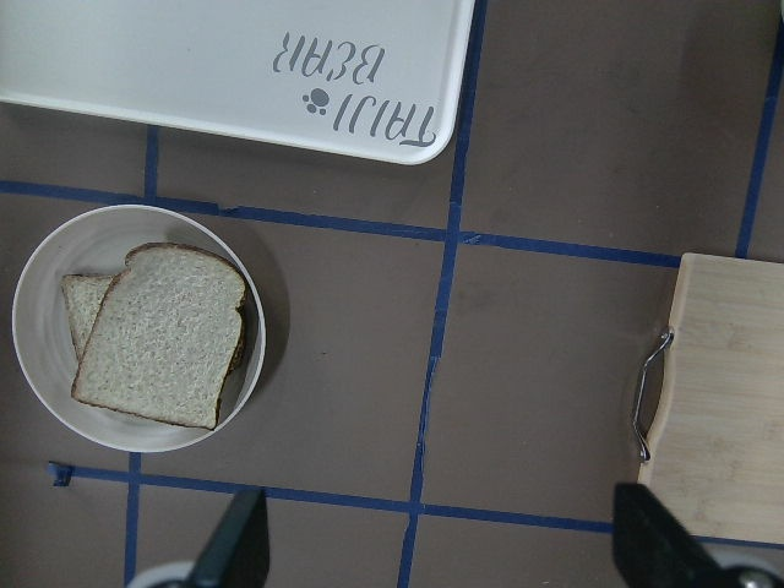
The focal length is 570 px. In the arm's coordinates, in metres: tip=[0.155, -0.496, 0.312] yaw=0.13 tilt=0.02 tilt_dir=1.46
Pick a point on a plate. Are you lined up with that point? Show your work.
Plate: at (93, 241)
Spot straight below the gripper: (408, 330)
Error right in the picture ≈ -0.247 m
Error up in the picture ≈ 0.078 m
Picture right, in the arm's axes = (cos(yaw), sin(yaw)) = (cos(0.13), sin(0.13)) = (0.992, 0.130)
Picture up, in the arm's axes = (-sin(yaw), cos(yaw)) = (-0.130, 0.992)
Move = error right · picture right + error up · picture up = -0.247 · (0.992, 0.130) + 0.078 · (-0.130, 0.992) = (-0.255, 0.045) m
New position = tip + move = (0.155, -0.496) + (-0.255, 0.045) = (-0.100, -0.451) m
Distance to move = √((-0.255)² + 0.045²) = 0.259 m
Lined up (within 0.02 m)? 0.259 ≥ 0.02, so no
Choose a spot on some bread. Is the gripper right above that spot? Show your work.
Bread: at (164, 339)
Spot straight below the gripper: (408, 330)
Error right in the picture ≈ -0.182 m
Error up in the picture ≈ 0.004 m
Picture right, in the arm's axes = (cos(yaw), sin(yaw)) = (cos(0.13), sin(0.13)) = (0.992, 0.130)
Picture up, in the arm's axes = (-sin(yaw), cos(yaw)) = (-0.130, 0.992)
Move = error right · picture right + error up · picture up = -0.182 · (0.992, 0.130) + 0.004 · (-0.130, 0.992) = (-0.181, -0.020) m
New position = tip + move = (0.155, -0.496) + (-0.181, -0.020) = (-0.026, -0.516) m
Distance to move = √((-0.181)² + (-0.020)²) = 0.182 m
Lined up (within 0.02 m)? 0.182 ≥ 0.02, so no
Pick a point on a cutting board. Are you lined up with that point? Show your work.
Cutting board: at (714, 471)
Spot straight below the gripper: (408, 330)
Error right in the picture ≈ 0.251 m
Error up in the picture ≈ -0.122 m
Picture right, in the arm's axes = (cos(yaw), sin(yaw)) = (cos(0.13), sin(0.13)) = (0.992, 0.130)
Picture up, in the arm's axes = (-sin(yaw), cos(yaw)) = (-0.130, 0.992)
Move = error right · picture right + error up · picture up = 0.251 · (0.992, 0.130) + (-0.122) · (-0.130, 0.992) = (0.265, -0.088) m
New position = tip + move = (0.155, -0.496) + (0.265, -0.088) = (0.420, -0.584) m
Distance to move = √(0.265² + (-0.088)²) = 0.279 m
Lined up (within 0.02 m)? 0.279 ≥ 0.02, so no
